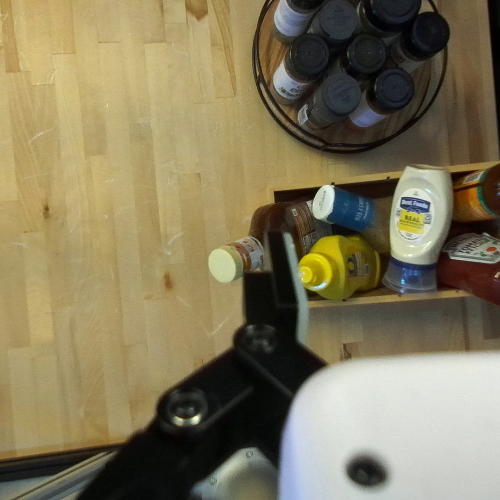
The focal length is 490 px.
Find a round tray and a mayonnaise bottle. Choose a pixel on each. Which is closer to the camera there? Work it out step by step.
Round tray: at (339, 139), depth: about 61.8 cm
Mayonnaise bottle: at (422, 195), depth: about 50.9 cm
Comparison: 50.9 < 61.8
Answer: mayonnaise bottle
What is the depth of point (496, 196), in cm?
49.2
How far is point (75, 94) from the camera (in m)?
0.607
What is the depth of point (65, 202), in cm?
60.6
